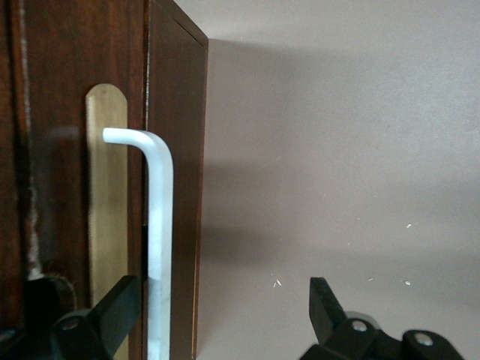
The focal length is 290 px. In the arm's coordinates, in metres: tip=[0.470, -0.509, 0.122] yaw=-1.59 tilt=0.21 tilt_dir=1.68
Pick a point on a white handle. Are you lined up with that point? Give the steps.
White handle: at (155, 150)
Going straight down, the gripper lands at: (259, 230)
Gap right in the picture ≈ -0.026 m
Gap up in the picture ≈ 0.082 m
Picture right, in the arm's axes = (cos(yaw), sin(yaw)) = (cos(-1.59), sin(-1.59)) = (-0.019, -1.000)
Picture up, in the arm's axes = (-sin(yaw), cos(yaw)) = (1.000, -0.019)
Move = gap right × picture right + gap up × picture up = -0.026 × (-0.019, -1.000) + 0.082 × (1.000, -0.019) = (0.082, 0.024) m
New position = tip + move = (0.470, -0.509) + (0.082, 0.024) = (0.552, -0.485) m
Length of the move = √(0.082² + 0.024²) = 0.085 m
Lined up (within 0.02 m)? 0.085 ≥ 0.02, so no
